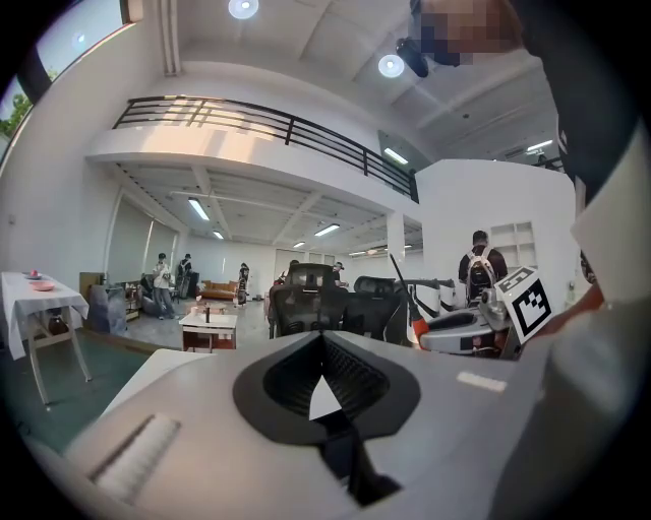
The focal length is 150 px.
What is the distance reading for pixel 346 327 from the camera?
51.46 inches

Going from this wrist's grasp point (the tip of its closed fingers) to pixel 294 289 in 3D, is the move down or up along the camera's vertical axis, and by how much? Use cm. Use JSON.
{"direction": "down", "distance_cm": 16.2}

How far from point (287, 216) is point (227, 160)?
250.0cm

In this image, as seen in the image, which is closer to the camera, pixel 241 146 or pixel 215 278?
pixel 241 146

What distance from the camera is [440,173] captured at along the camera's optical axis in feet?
8.881

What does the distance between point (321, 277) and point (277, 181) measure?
2.170m

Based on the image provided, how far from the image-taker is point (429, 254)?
291.4cm

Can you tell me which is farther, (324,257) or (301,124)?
(324,257)

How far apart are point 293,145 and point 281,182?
648mm

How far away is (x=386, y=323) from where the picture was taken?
1300mm

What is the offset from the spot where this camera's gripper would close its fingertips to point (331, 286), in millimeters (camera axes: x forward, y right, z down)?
(873, 53, 149)

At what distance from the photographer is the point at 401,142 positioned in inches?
146.96

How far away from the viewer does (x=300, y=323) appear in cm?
101.5

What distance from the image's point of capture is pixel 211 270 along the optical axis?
470.0 cm

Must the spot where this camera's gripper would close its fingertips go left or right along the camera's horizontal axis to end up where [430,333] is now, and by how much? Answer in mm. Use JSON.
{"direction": "right", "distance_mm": 153}

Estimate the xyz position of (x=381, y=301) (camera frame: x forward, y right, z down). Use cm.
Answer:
(118.4, 49.5, 37.3)

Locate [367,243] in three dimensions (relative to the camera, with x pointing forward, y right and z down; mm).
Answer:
(5642, 1739, -480)

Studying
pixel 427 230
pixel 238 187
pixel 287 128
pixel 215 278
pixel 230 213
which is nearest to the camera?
pixel 287 128

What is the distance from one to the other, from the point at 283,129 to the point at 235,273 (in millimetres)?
4756

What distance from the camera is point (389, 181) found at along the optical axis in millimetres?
3015

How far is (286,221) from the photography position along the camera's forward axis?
4442mm

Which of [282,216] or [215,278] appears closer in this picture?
[282,216]

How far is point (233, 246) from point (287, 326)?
5.075 m

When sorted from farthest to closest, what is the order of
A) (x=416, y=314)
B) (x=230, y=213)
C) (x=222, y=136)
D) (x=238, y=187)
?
1. (x=230, y=213)
2. (x=238, y=187)
3. (x=222, y=136)
4. (x=416, y=314)

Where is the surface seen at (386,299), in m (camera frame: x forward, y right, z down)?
(1.175, 0.526, 0.355)

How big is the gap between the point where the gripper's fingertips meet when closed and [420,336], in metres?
0.173

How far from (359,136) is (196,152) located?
3.271 meters
